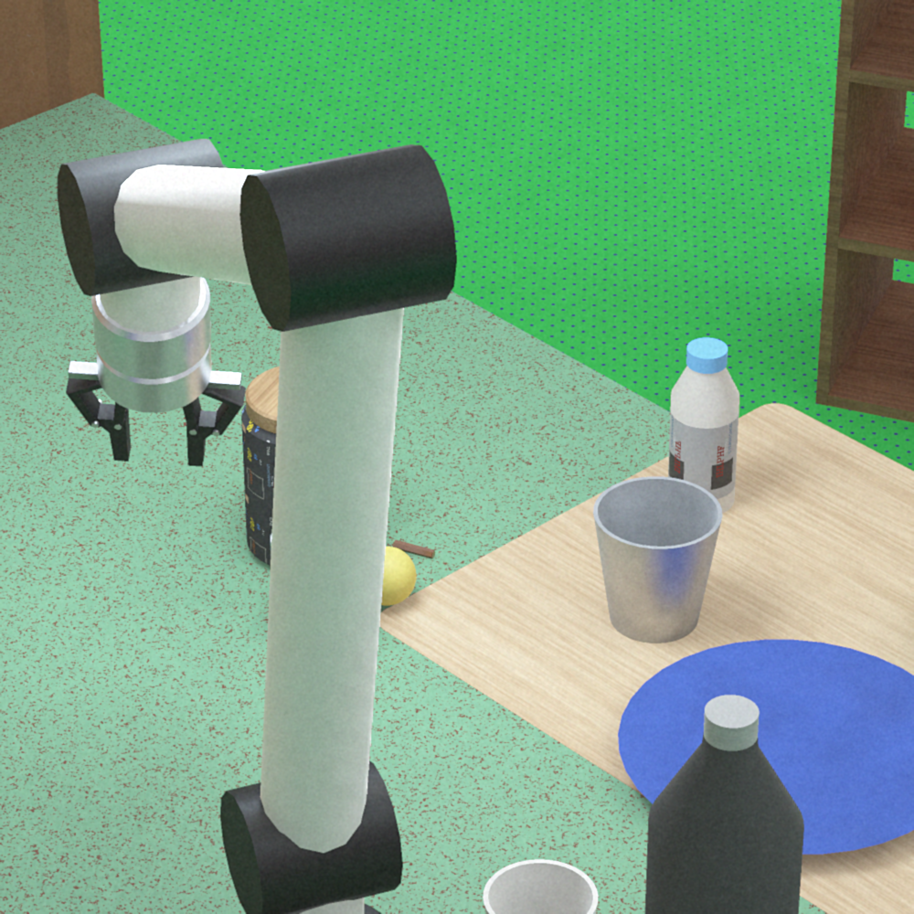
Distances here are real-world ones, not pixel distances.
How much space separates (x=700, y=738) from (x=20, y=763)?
46.6cm

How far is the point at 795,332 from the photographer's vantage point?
430.5 centimetres

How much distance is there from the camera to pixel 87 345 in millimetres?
2854

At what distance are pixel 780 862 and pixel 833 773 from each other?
0.437 meters

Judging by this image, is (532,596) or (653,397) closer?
(532,596)

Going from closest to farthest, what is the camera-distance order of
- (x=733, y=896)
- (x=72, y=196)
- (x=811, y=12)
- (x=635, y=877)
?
(x=733, y=896) → (x=72, y=196) → (x=635, y=877) → (x=811, y=12)

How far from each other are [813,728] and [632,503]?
222 millimetres

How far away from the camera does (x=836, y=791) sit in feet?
7.751

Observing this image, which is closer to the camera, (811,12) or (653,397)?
(653,397)

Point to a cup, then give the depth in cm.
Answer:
(656, 555), 245.2 cm

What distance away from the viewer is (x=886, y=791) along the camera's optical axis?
2.358 meters

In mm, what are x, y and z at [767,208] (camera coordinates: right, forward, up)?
(404, 4564, 323)

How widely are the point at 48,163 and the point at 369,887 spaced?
1.160 meters

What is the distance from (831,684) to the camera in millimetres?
2455

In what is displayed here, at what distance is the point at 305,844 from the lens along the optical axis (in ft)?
6.872

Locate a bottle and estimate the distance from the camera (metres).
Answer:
(706,422), 2.598 metres

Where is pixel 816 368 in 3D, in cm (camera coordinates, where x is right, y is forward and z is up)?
(43.4, 423.4, 10.7)

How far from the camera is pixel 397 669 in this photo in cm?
248.5

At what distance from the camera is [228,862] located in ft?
7.089
